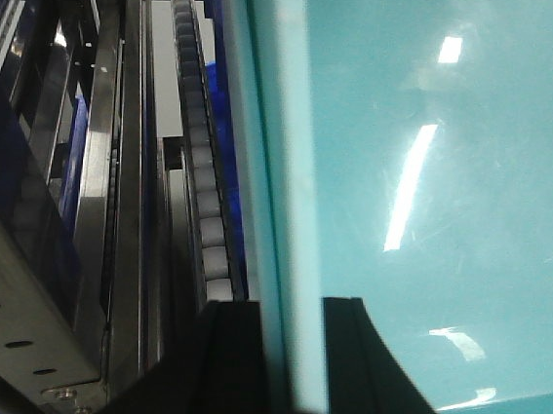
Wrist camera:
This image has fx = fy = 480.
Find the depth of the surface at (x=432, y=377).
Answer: 221 mm
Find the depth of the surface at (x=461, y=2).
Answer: 171 mm
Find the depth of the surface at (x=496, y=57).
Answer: 180 mm
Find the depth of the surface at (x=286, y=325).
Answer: 77 mm
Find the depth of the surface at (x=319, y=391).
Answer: 73 mm
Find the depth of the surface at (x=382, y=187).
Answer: 192 mm
